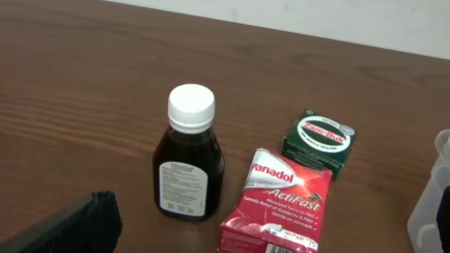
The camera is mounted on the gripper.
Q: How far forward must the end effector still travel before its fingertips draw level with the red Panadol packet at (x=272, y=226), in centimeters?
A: 9.8
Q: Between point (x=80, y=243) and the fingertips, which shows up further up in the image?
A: the fingertips
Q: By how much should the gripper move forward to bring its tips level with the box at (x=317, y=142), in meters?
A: 0.203
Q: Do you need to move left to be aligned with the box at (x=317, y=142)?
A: no
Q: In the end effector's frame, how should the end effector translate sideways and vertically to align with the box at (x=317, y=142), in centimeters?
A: right: 4.6, then down: 12.3
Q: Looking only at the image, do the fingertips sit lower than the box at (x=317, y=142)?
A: yes
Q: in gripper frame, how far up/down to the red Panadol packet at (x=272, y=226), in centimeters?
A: down: 12.0
